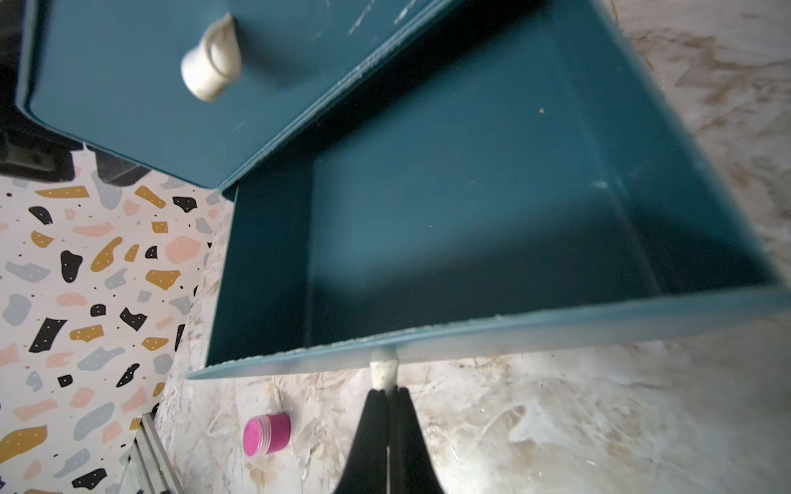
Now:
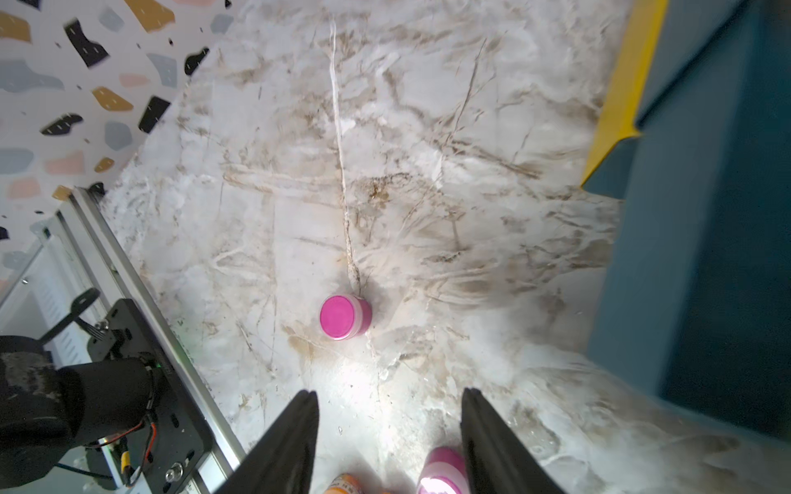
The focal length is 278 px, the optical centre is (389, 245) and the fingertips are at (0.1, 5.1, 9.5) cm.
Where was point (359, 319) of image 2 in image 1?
[267, 431]
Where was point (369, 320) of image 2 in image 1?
[288, 429]
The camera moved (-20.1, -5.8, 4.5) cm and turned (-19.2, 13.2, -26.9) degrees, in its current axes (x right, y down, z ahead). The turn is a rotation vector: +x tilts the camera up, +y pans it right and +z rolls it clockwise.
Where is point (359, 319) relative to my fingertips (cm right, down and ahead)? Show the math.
In image 1: (267, 431)
Lens distortion: small
With the camera's turn undone = (267, 431) rotated by (19.2, -13.2, 26.9) degrees = (148, 250)
Disparity in x = 148 - 359 = -211 px
Pixels from centre = 148 - 389 = -241 px
Depth = (focal length · move right - pixels from centre · move ahead) / disparity = (278 · (-20.1) - (-241) · 4.5) / (-211) = (-5587.8 - (-1084.5)) / (-211) = -4503.3 / (-211) = 21.3 cm
Right of the camera ≈ -2.4 cm
Down from the camera ≈ 5.4 cm
Offset = (right, down, depth) - fingertips = (-2.4, 5.4, 21.3) - (0.1, 5.1, 9.5) = (-2.5, 0.3, 11.8) cm
Between the fingers? no
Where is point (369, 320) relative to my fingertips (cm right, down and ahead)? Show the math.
In image 1: (288, 429)
Lens distortion: small
With the camera's turn undone = (288, 429) rotated by (19.2, -13.2, 26.9) degrees = (172, 257)
Disparity in x = 172 - 369 = -197 px
Pixels from centre = 172 - 389 = -217 px
Depth = (focal length · move right - pixels from centre · move ahead) / disparity = (278 · (-20.1) - (-217) · 4.5) / (-197) = (-5587.8 - (-976.5)) / (-197) = -4611.3 / (-197) = 23.4 cm
Right of the camera ≈ -1.7 cm
Down from the camera ≈ 5.9 cm
Offset = (right, down, depth) - fingertips = (-1.7, 5.9, 23.4) - (0.1, 5.1, 9.5) = (-1.8, 0.8, 13.9) cm
Between the fingers? no
